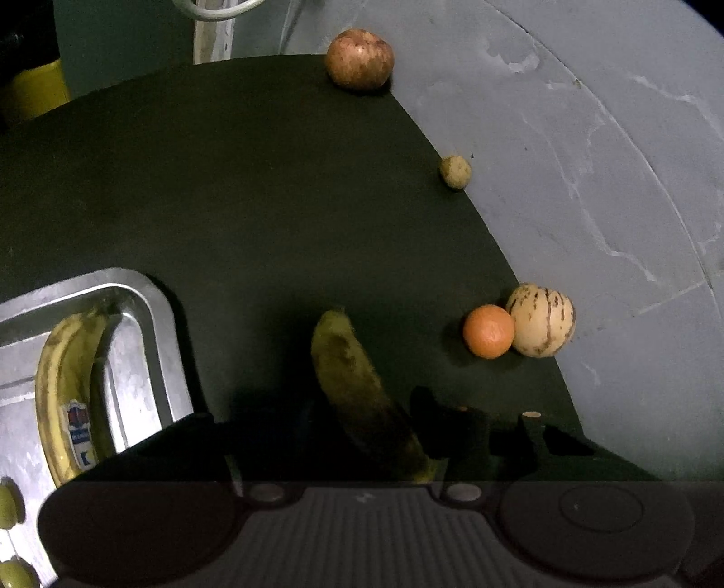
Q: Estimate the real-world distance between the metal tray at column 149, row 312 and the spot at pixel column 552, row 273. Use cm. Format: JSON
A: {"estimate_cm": 27.4}
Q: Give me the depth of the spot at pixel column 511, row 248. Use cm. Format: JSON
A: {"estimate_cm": 25.9}
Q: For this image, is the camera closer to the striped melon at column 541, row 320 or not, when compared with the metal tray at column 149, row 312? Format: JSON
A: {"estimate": false}
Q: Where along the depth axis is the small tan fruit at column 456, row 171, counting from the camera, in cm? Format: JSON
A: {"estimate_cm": 25.5}
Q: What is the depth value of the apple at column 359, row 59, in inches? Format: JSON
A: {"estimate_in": 9.2}
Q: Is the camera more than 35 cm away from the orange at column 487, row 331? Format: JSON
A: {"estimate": false}
